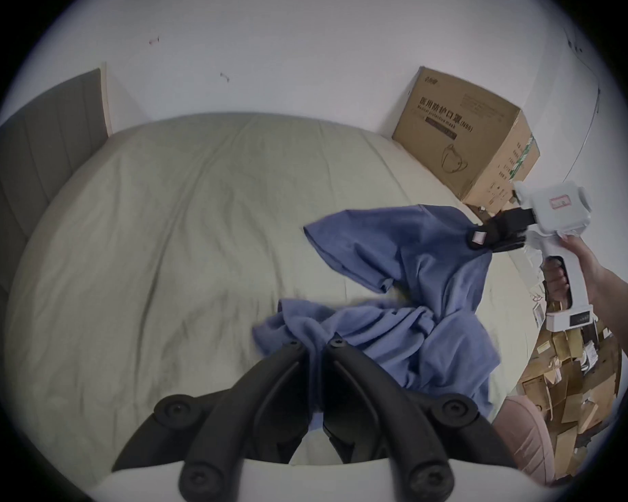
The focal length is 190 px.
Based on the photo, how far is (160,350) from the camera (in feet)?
0.478

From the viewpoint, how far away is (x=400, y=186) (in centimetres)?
50.7

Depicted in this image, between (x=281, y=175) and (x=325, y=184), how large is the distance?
0.314 feet

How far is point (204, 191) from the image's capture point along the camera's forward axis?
304 mm

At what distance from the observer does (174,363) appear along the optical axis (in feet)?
0.470

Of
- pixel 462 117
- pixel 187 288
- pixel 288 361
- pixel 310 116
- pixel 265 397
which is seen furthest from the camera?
pixel 310 116

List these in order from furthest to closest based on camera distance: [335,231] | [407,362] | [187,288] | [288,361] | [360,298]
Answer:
[335,231]
[360,298]
[187,288]
[407,362]
[288,361]

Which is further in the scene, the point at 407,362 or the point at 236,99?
the point at 236,99

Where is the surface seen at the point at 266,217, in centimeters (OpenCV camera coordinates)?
(-7.5, -5.3, 29.9)

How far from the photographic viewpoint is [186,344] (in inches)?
6.31

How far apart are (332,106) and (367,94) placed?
0.199 meters

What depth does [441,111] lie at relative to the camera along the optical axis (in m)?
0.622

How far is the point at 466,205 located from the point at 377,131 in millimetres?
636

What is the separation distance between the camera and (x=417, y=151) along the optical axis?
0.820 meters

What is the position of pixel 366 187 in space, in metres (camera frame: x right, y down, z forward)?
(0.126, -0.153, 0.440)

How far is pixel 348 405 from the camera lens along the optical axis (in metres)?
0.062

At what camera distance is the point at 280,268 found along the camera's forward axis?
0.248 m

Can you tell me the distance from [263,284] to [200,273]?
3.24 inches

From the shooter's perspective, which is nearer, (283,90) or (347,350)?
(347,350)

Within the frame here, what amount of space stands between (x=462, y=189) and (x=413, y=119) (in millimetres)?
487

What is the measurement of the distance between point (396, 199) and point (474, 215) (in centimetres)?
48.4

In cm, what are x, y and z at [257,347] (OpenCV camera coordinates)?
(-5.9, 10.1, 18.1)

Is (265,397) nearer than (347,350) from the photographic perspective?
Yes
